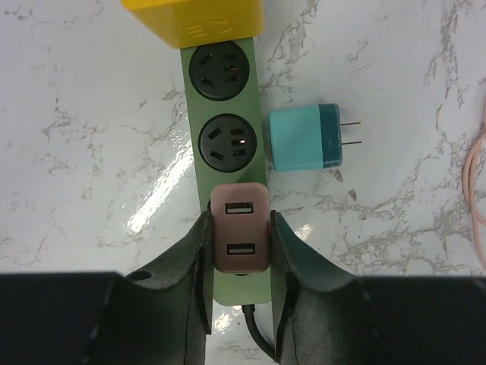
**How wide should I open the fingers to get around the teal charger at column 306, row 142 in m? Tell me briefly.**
0.044 m

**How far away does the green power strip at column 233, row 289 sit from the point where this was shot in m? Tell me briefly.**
Looks like 0.203 m.

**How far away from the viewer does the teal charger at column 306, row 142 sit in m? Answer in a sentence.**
It's roughly 0.188 m from the lens.

